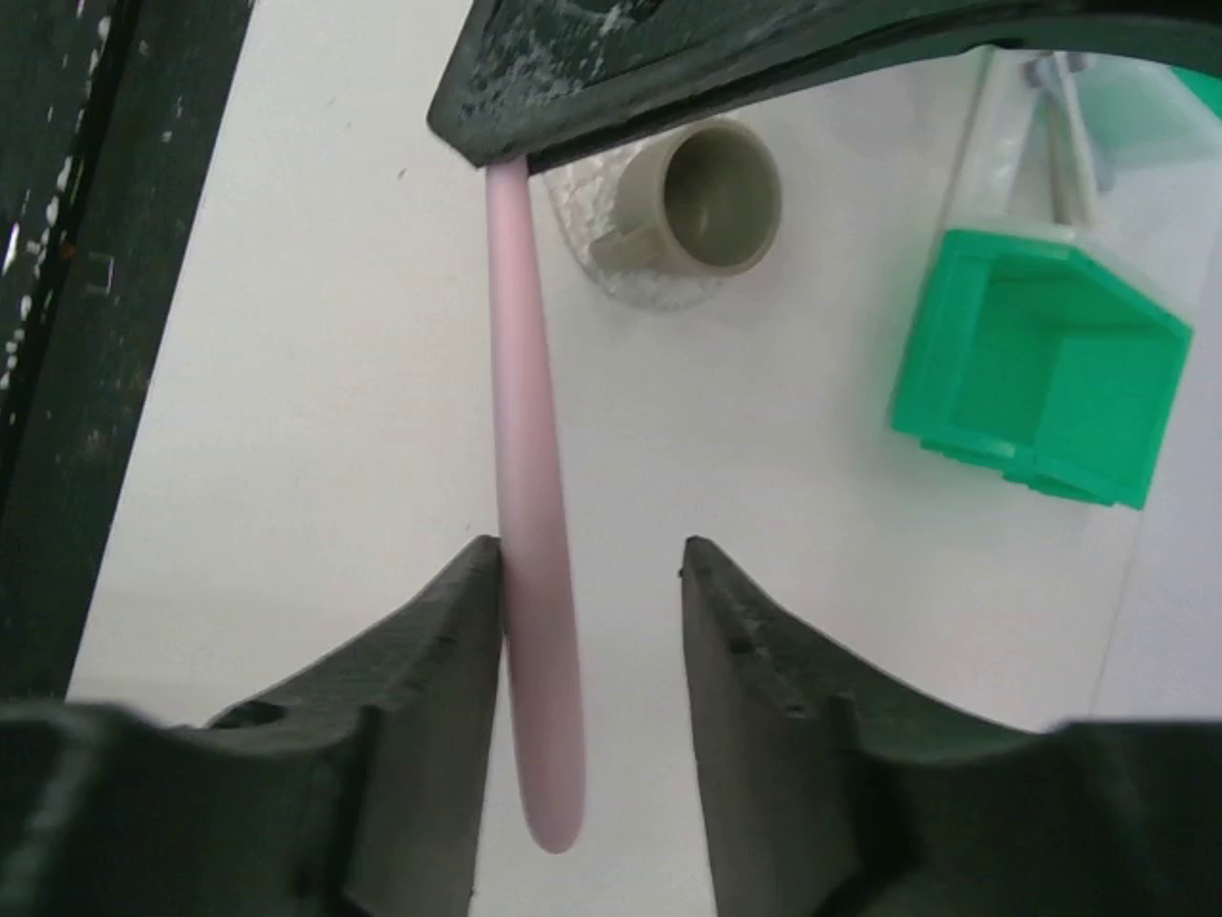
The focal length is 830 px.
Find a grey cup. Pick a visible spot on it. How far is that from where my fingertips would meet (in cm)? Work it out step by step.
Where the fingertips would meet: pixel (593, 552), depth: about 14.9 cm
Grey cup: pixel (699, 186), depth: about 38.7 cm
Forward = object depth - fingertip depth = 38.7 - 14.9 = 23.8 cm
Right of the fingertips: about 4.7 cm
Down from the fingertips: about -14.5 cm
Total distance = sqrt(forward^2 + right^2 + down^2) = sqrt(23.8^2 + 4.7^2 + (-14.5)^2) = 28.3 cm
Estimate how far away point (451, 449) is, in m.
0.367
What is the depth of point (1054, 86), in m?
0.447
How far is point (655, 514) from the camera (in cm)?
42.5
